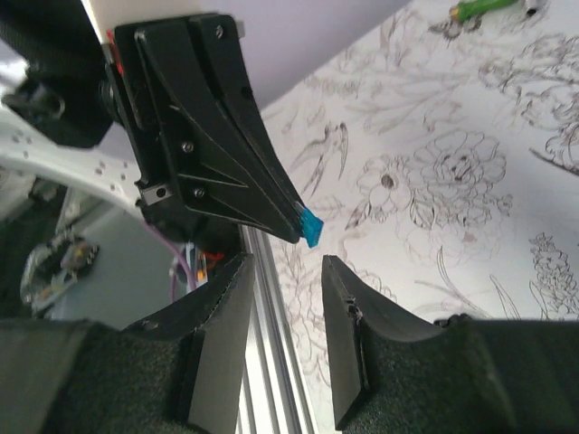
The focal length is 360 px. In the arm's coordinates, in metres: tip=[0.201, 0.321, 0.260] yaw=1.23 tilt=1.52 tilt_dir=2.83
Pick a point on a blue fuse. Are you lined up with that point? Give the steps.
Blue fuse: at (309, 227)
Where the gripper would land if lowered straight down: (426, 378)
Error right in the picture ≈ 0.007 m (measured parallel to the ground, though from here the point appears left of the landing spot)
Error up in the picture ≈ 0.026 m
Picture right, in the arm's axes = (cos(yaw), sin(yaw)) = (cos(1.23), sin(1.23)) = (0.334, 0.942)
Picture up, in the arm's axes = (-sin(yaw), cos(yaw)) = (-0.942, 0.334)
Move = error right × picture right + error up × picture up = 0.007 × (0.334, 0.942) + 0.026 × (-0.942, 0.334) = (-0.022, 0.015) m
Target = tip + move = (0.201, 0.321) + (-0.022, 0.015) = (0.179, 0.336) m
Distance to move = √((-0.022)² + 0.015²) = 0.027 m
Lined up (within 0.02 m)? 0.027 ≥ 0.02, so no
